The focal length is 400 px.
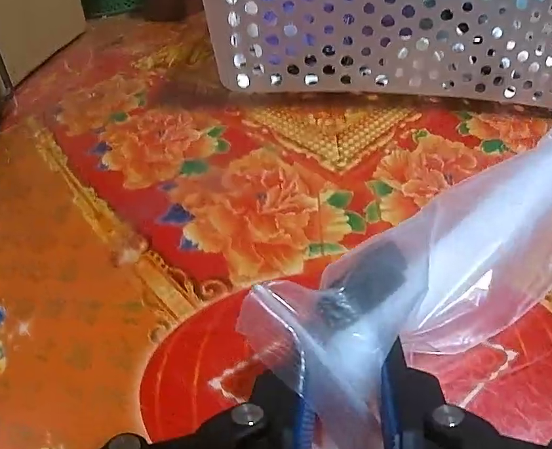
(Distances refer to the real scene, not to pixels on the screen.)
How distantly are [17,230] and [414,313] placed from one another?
22.8 cm

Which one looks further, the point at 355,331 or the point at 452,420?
the point at 355,331

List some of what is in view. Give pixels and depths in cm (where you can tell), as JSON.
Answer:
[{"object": "clear plastic bag", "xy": [494, 225]}, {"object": "white perforated basket", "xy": [389, 15], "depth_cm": 20.7}]

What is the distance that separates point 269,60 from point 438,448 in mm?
236

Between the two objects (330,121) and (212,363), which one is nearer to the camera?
(212,363)

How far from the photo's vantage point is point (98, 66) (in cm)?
37.0

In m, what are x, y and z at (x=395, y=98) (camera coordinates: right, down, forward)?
(0.083, -0.091, 0.269)

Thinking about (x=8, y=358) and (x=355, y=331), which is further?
(x=8, y=358)

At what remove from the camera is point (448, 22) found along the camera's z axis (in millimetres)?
202

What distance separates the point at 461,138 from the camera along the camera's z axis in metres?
0.232

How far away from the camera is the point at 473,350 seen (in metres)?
0.140

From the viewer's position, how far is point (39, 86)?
0.365 meters

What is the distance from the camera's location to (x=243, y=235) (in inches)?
7.63

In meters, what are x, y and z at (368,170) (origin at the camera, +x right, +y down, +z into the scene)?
(0.051, -0.030, 0.219)

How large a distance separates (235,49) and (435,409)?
233mm

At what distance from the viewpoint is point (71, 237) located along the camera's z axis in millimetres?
205

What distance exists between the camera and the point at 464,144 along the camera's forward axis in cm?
22.9

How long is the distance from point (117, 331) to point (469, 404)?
147 mm
